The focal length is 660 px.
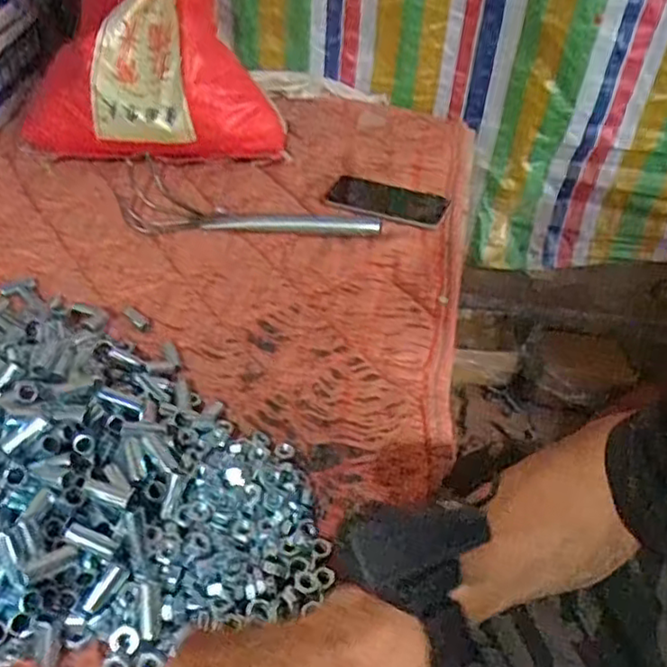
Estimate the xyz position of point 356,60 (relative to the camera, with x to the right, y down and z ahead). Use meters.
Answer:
(0.033, -0.391, 0.948)

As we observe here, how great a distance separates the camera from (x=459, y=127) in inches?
39.40

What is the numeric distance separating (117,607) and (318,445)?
0.649 feet

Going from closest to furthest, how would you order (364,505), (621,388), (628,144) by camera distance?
(364,505) < (628,144) < (621,388)

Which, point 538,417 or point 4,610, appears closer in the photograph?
point 4,610

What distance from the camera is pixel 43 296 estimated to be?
65.0 cm

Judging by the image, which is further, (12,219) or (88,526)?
(12,219)

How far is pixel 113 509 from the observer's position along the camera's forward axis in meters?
0.429

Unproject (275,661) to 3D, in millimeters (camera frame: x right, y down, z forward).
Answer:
(-25, 143, 288)

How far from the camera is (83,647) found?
1.326 ft

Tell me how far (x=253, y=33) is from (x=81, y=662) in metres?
0.828

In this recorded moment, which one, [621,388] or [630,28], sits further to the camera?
[621,388]

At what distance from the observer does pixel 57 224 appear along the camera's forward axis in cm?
73.4

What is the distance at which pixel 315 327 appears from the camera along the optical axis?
2.149 ft

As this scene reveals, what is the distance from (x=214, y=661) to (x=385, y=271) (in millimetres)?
501

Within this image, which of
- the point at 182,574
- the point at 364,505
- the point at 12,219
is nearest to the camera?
the point at 182,574

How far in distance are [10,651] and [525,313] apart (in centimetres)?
108.6

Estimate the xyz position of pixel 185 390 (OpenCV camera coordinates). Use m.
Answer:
(-0.127, 0.049, 0.568)

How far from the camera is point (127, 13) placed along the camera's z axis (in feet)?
2.443

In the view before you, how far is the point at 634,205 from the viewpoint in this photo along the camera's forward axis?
1.078m

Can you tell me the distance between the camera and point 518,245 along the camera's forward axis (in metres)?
1.127

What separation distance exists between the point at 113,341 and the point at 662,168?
0.859 metres

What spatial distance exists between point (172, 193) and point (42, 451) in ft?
1.389
